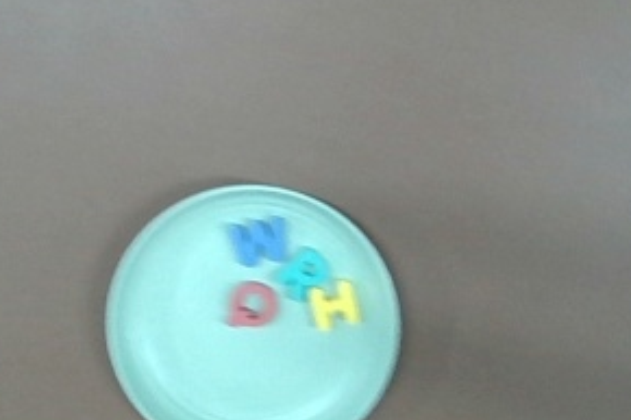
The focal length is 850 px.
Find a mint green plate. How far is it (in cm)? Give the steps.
Position in the image: (264, 373)
Opposite edges: (107, 324), (399, 324)
Size in the image = 399 - 107 = 292 px
True size ≈ 20.1 cm
Depth = focal length * true size / size in the image = 850 * 20.1 / 292 = 58.5 cm
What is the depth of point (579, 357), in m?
0.611
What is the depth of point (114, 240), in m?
0.598
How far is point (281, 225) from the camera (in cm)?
59.0
